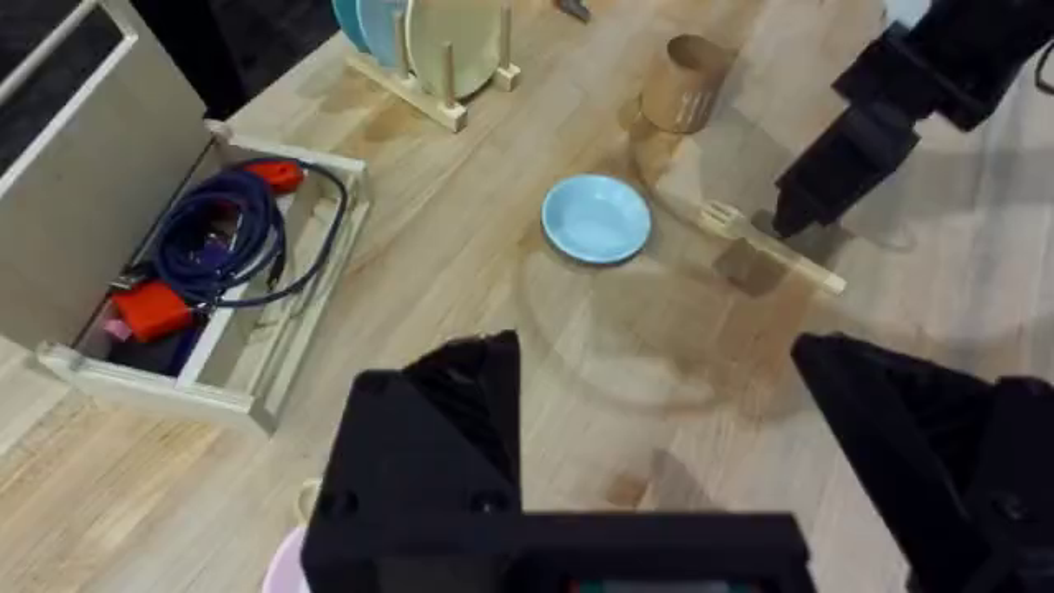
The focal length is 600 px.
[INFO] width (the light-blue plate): 81 mm.
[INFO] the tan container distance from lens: 458 mm.
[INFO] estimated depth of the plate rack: 476 mm.
